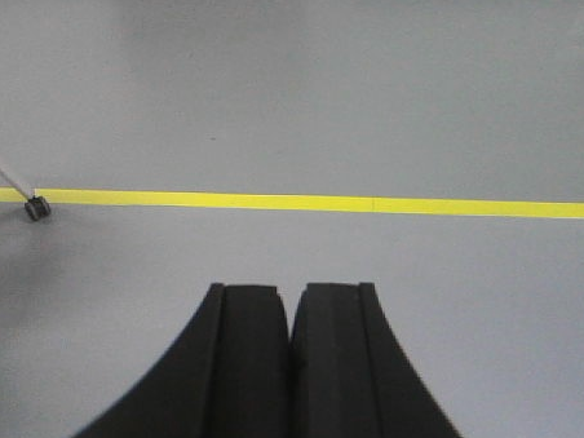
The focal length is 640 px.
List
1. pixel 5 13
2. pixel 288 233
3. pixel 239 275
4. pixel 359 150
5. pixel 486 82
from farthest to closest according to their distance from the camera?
pixel 5 13, pixel 486 82, pixel 359 150, pixel 288 233, pixel 239 275

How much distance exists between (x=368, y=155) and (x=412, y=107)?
27.1cm

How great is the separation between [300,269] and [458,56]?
108.1 centimetres

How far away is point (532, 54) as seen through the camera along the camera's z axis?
6.642 feet

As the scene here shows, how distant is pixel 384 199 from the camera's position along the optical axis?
1511 millimetres

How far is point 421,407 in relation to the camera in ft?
0.364

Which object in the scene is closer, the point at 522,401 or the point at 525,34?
the point at 522,401

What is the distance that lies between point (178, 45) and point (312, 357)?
226.0cm

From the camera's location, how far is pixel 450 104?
182.7 cm

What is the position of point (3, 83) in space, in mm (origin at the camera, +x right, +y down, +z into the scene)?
(-950, -447, 2091)

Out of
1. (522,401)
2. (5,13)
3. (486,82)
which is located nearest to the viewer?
(522,401)

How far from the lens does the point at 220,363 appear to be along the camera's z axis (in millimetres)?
111

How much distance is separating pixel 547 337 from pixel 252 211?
2.226ft

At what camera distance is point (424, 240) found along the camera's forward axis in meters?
1.390

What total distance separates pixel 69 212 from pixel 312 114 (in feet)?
2.350

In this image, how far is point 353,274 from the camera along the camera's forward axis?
132.3cm

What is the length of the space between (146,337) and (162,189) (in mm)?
471

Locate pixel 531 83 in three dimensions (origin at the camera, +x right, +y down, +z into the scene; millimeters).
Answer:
(714, -405, 1885)

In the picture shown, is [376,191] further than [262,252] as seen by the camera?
Yes

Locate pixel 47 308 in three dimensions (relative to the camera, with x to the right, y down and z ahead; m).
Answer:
(-0.489, 0.177, 1.306)

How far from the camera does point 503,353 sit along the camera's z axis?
115.6 centimetres

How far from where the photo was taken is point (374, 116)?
5.888ft

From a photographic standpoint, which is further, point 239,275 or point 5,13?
point 5,13
